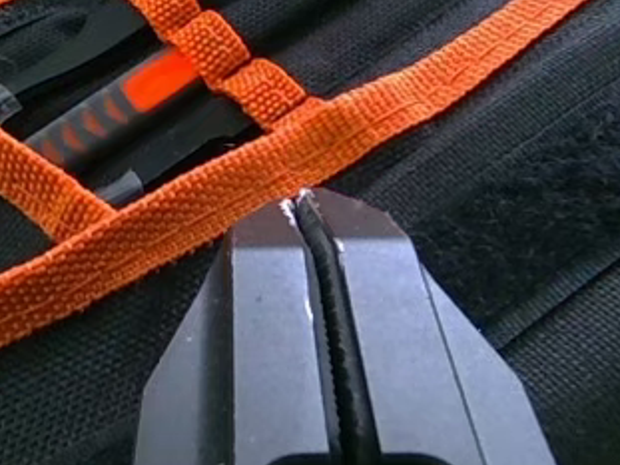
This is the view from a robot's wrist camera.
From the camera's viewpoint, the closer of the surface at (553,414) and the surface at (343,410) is the surface at (343,410).
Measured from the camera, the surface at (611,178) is 10.9 cm away.
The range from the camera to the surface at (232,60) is 14.2 cm.
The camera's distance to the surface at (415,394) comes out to 6.4 cm.
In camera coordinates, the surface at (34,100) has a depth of 14.8 cm.
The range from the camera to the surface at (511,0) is 13.4 cm.
